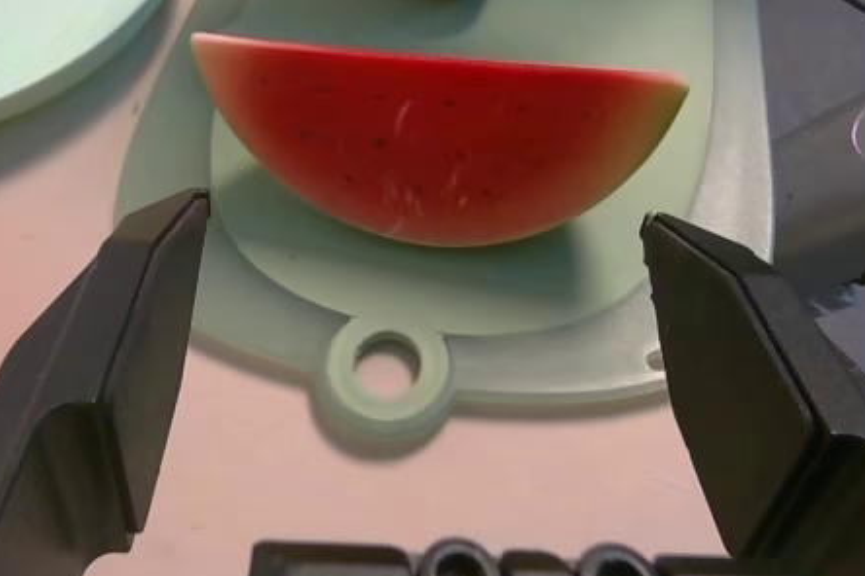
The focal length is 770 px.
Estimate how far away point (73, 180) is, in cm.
25.5
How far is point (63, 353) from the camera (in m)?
0.084
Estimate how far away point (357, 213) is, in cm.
21.2
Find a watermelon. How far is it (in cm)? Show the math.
Position in the image: (433, 150)
Edge pixels: (234, 132), (638, 167)
Apparent size = √((638 − 234)² + (167 − 132)²) = 406 px
True size ≈ 10.4 cm
Depth = focal length × true size / apparent size = 770 × 10.4 / 406 = 19.7 cm
